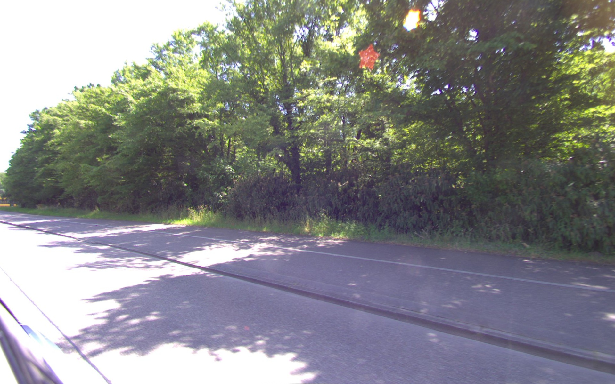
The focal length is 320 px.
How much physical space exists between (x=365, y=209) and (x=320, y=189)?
2.48 metres

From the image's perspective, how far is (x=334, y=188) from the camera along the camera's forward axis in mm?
13430

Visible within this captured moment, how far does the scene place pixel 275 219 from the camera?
14.1 metres

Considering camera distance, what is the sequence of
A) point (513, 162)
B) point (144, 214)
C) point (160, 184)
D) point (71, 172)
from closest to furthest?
point (513, 162) < point (144, 214) < point (160, 184) < point (71, 172)

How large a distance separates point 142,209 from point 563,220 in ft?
83.3

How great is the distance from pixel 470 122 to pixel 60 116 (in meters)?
49.2

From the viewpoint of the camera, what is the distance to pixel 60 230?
57.6ft

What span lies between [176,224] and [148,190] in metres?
8.51

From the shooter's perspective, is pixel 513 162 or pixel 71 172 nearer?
pixel 513 162

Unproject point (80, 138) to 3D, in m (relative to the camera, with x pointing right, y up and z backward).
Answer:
(-21.32, 4.88, -30.62)

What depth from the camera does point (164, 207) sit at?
23.9m

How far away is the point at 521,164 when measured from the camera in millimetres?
10072

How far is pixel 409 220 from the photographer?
10.5 meters

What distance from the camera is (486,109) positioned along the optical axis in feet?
34.3

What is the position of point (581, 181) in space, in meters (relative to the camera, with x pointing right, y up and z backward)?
(6.02, 0.20, -6.91)

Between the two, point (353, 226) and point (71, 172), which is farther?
point (71, 172)

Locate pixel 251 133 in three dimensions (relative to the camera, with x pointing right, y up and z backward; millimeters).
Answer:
(-1932, 2120, -12073)

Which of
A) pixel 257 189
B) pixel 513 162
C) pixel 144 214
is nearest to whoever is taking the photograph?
pixel 513 162

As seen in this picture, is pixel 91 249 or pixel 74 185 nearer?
pixel 91 249

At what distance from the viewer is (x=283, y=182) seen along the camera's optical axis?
16.4 m

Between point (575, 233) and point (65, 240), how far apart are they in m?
16.8

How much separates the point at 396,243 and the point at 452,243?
1422mm

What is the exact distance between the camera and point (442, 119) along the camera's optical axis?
31.8ft
